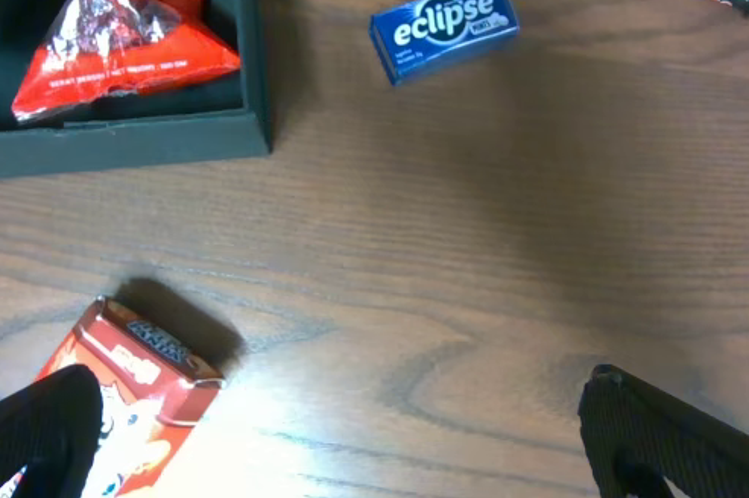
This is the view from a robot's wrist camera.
Is the blue packet located at (450, 26) in the direction the gripper goes when it moves left in the camera image?
no

To set a cup down right next to the red snack bag located at (122, 49), which side of the image should it go on, left or right?
left

After a vertical flip (top swapped with bottom), which half of the image would the part of the red snack bag located at (122, 49) be in, left or right?
left

